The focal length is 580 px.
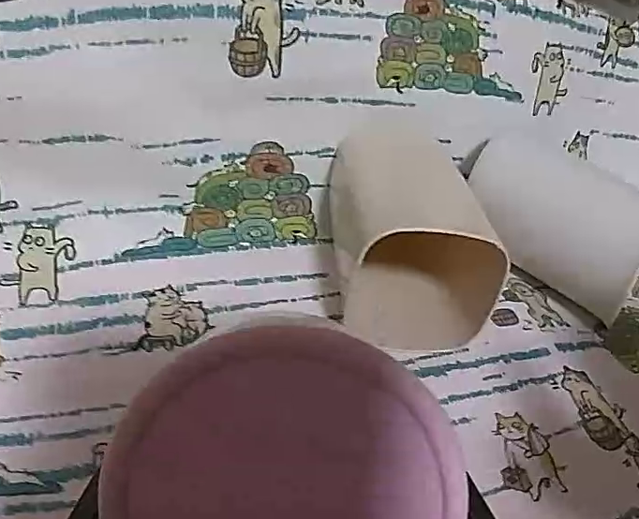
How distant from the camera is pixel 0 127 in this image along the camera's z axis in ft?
0.773

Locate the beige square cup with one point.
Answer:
(417, 247)

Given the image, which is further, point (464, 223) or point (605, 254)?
point (605, 254)

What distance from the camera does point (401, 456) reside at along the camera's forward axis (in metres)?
0.089

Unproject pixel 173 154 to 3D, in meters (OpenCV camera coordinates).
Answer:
(-0.072, -0.054, 0.281)

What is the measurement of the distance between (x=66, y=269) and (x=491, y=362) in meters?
0.217

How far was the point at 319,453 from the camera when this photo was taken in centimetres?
8.9

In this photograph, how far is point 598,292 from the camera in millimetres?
284

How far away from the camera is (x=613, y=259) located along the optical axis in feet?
0.897

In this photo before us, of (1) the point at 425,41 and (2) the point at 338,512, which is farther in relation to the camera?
(1) the point at 425,41

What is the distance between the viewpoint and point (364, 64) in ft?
0.956

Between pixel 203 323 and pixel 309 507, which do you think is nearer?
pixel 309 507

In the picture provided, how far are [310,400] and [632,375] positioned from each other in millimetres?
261

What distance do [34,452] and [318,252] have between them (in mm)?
183

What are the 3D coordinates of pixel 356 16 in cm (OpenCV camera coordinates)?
(2.0, -12.5, 27.6)

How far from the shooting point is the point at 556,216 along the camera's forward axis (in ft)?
0.964

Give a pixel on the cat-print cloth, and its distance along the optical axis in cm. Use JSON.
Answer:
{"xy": [112, 97], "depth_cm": 25.2}

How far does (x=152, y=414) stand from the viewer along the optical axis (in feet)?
0.294

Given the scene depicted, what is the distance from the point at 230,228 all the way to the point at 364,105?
10.0 cm
